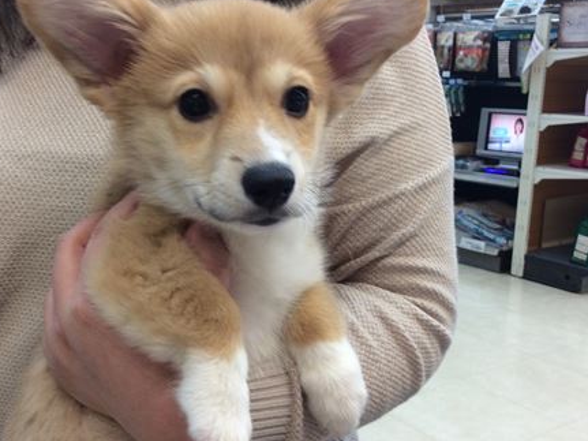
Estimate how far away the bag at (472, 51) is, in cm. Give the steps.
Opposite edges: (472, 29), (472, 72)
Physical size: about 25.5 cm
Size in pixels = 72 - 29 = 43 px
Focal length: about 750 px
Distance from the camera = focal length * physical size / size in pixels = 750 * 25.5 / 43 = 444.8 cm
